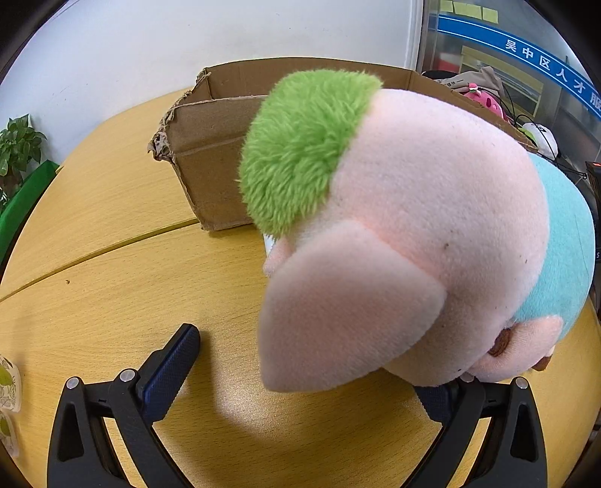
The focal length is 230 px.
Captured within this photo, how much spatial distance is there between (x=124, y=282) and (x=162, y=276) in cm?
3.2

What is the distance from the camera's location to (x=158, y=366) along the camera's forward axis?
69 millimetres

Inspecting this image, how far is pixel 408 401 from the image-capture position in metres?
0.086

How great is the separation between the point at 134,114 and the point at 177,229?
23.36 inches

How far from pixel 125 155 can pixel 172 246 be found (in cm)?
24.0

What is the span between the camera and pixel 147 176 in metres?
0.197

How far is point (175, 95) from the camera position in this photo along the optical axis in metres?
0.499

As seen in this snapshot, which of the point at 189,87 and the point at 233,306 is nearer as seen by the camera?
the point at 233,306

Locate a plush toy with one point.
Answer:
(413,233)

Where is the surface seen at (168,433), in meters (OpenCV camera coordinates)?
(-0.062, 0.084, 0.074)

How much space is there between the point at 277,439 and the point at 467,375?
0.269 ft

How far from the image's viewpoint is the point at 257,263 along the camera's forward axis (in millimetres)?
134

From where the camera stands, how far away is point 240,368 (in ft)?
0.322

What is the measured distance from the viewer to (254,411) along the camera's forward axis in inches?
3.39

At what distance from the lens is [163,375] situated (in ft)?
0.226

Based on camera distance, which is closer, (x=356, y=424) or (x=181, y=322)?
(x=356, y=424)

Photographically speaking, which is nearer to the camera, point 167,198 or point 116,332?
point 116,332

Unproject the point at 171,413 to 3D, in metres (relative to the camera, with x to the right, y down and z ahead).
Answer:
(-0.061, 0.075, 0.081)
